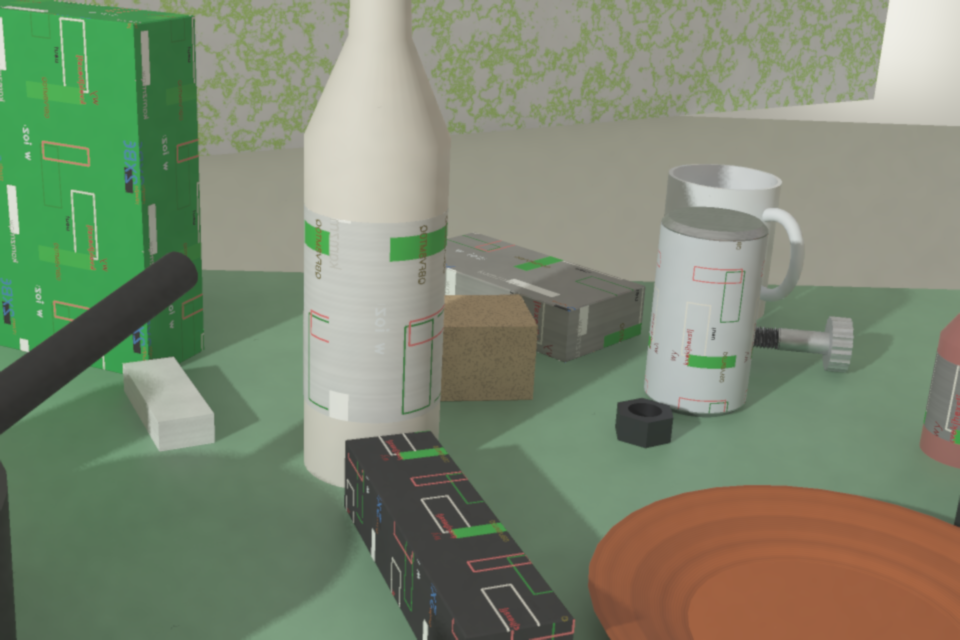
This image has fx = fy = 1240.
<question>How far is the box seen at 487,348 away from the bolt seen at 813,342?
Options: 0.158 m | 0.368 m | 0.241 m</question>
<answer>0.241 m</answer>
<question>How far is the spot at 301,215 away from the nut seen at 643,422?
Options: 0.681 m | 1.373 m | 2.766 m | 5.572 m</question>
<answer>2.766 m</answer>
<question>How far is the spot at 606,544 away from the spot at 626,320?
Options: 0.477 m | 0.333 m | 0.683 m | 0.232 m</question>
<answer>0.333 m</answer>
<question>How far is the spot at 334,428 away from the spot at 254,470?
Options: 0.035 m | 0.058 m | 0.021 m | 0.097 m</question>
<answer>0.058 m</answer>
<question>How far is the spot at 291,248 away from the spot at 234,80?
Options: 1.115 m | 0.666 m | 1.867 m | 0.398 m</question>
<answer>1.115 m</answer>
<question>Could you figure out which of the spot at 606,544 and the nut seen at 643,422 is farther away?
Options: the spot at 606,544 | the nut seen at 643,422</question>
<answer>the nut seen at 643,422</answer>
